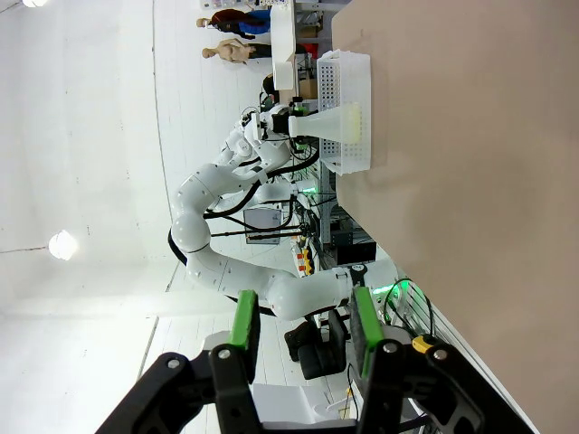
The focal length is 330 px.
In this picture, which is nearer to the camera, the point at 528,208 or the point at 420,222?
the point at 528,208

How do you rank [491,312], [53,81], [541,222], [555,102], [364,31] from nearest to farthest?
[555,102], [541,222], [491,312], [364,31], [53,81]

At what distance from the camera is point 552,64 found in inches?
8.73

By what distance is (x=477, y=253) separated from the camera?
1.297 feet

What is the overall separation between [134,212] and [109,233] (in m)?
0.499

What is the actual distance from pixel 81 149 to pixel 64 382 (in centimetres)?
284.8

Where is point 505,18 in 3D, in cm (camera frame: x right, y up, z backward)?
(24.3, 23.1, -26.5)

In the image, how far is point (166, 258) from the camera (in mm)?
4346

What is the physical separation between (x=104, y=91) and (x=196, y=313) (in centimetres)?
294.6

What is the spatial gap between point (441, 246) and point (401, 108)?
10.35 inches

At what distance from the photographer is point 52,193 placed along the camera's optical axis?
367.5cm

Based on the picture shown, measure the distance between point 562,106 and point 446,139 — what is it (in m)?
0.219

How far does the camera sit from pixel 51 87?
3.230m

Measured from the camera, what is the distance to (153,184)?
4.006 m

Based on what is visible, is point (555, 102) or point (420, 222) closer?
point (555, 102)

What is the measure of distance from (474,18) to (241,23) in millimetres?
3689

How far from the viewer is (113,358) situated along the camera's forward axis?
2.694m

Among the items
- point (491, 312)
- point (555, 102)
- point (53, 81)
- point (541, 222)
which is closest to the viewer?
point (555, 102)

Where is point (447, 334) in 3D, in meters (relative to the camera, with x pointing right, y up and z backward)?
(0.372, -0.267, -0.693)

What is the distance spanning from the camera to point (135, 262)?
4243 mm

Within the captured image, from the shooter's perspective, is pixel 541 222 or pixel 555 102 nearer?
pixel 555 102

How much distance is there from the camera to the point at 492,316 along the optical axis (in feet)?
1.190

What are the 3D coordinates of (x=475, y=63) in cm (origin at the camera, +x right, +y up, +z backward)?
(23.5, 20.2, -34.0)
